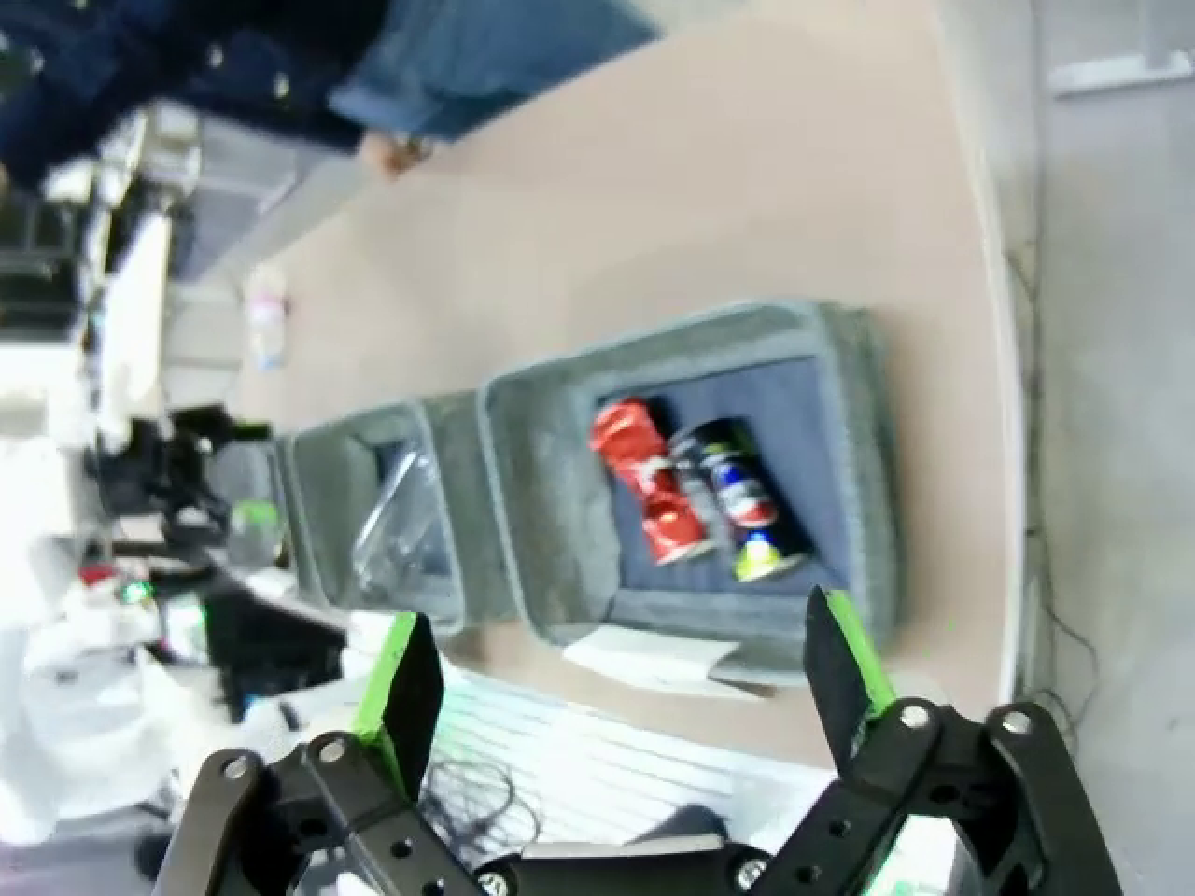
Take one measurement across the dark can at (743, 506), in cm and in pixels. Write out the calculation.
Actual size: about 11.3 cm
Edge pixels: (700, 426), (779, 572)
Apparent size = sqrt((779 - 700)^2 + (572 - 426)^2) = 166 px
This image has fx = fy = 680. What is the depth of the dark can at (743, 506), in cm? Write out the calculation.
Depth = focal length * actual size / apparent size = 680 * 11.3 / 166 = 46.3 cm
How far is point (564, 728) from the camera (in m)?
0.827
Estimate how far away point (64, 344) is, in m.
3.991
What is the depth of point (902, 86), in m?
0.397
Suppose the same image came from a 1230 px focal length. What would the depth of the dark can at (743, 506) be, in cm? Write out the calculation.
Depth = focal length * actual size / apparent size = 1230 * 11.3 / 166 = 83.7 cm
